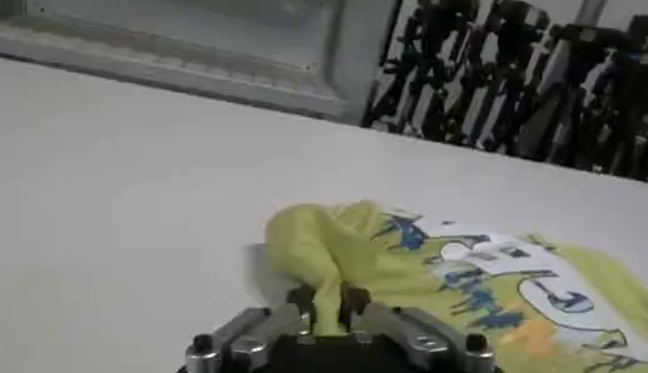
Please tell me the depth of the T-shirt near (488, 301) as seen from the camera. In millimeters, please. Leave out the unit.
245
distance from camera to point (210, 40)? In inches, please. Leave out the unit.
49.9
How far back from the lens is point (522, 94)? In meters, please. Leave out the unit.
1.495
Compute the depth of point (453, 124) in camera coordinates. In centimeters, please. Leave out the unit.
128.8
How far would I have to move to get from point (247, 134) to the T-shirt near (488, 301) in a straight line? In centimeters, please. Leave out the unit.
30.8
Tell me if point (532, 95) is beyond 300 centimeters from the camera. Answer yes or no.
No
